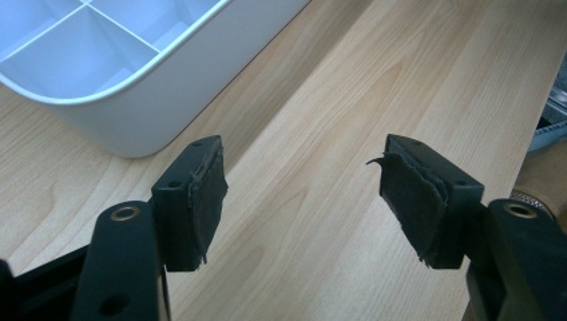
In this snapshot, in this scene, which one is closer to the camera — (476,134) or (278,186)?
(278,186)

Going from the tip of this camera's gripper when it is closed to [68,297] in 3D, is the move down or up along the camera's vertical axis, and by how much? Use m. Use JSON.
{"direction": "down", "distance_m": 0.035}

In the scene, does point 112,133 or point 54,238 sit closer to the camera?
point 112,133

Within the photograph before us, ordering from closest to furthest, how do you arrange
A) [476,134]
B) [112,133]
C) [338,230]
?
[112,133]
[338,230]
[476,134]

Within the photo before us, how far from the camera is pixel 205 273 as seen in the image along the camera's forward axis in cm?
17.5

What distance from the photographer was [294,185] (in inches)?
7.89

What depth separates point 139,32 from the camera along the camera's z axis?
21.3 cm

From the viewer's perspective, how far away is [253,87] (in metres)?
0.226

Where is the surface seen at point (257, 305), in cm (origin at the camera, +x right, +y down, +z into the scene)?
(-1.5, 8.6, 17.1)

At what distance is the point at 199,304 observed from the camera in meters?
0.169

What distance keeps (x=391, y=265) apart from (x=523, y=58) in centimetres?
23.6

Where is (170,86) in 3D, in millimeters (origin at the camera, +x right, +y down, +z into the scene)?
(-60, -40, 155)

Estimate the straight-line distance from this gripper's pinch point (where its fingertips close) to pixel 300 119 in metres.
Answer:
0.115

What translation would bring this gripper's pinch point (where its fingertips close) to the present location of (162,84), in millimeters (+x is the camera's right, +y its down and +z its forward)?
(-67, -34, 40)

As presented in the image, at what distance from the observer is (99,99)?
12.3 centimetres

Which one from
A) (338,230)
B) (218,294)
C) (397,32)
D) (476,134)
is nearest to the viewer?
(218,294)

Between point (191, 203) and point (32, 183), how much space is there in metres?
0.175

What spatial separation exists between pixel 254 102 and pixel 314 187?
0.079m

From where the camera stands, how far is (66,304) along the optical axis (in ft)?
0.206

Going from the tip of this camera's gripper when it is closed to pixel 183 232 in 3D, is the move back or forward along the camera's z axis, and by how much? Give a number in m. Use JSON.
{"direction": "back", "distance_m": 0.032}

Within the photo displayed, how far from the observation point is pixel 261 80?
0.229m

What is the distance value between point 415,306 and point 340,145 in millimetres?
116

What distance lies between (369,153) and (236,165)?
9.8 centimetres

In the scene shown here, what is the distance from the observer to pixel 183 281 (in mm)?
172

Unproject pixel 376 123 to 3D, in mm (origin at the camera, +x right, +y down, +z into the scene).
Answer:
(72, -29, 225)

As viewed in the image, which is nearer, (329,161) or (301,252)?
(301,252)

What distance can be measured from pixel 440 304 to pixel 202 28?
0.213 meters
